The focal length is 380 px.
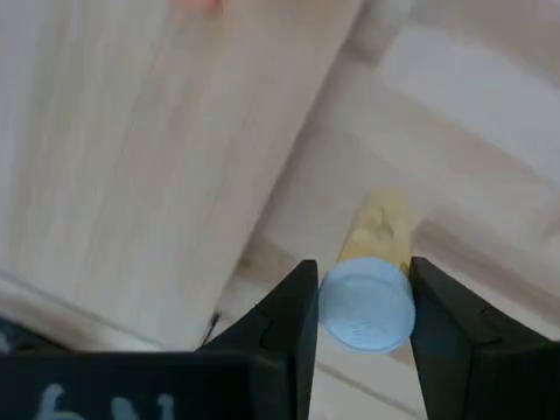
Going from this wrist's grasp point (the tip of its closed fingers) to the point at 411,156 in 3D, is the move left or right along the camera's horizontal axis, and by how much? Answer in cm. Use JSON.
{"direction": "right", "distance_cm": 6.4}

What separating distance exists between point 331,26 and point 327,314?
0.486ft

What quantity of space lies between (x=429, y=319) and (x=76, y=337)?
0.341 metres

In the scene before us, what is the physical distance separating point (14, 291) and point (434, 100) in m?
0.353

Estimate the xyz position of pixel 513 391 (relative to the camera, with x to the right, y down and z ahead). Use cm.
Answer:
(3.2, 2.5, 4.8)

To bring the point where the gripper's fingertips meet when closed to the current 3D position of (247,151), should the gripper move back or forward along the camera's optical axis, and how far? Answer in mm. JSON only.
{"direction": "forward", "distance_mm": 105}

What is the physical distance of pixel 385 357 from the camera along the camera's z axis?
0.297 metres

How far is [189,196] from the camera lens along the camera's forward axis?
0.228 meters

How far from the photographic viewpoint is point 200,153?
0.218m

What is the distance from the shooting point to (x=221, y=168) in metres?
0.219

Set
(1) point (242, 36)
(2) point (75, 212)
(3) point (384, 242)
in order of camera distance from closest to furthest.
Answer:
(3) point (384, 242)
(1) point (242, 36)
(2) point (75, 212)

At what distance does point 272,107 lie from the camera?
0.203m

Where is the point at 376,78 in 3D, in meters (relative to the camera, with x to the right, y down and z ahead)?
(0.059, -0.081, 0.228)

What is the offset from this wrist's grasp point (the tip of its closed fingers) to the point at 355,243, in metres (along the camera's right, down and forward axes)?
(0.001, -0.009, 0.005)

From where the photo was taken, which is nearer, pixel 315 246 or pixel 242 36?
pixel 242 36

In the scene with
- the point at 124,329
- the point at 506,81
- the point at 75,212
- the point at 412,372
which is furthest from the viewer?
the point at 412,372

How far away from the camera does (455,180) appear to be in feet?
0.789

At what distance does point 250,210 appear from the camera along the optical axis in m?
0.224

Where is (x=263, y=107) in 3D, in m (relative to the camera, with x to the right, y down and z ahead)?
(-0.008, -0.054, 0.203)

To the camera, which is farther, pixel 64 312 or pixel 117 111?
pixel 64 312

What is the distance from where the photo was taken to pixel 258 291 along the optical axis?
0.295 m

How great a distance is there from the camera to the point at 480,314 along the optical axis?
68 millimetres

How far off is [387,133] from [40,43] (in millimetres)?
201

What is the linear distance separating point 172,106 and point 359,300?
163 millimetres

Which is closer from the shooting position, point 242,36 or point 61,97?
point 242,36

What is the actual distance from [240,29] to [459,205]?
0.571 ft

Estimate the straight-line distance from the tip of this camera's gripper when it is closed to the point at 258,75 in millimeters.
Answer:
131
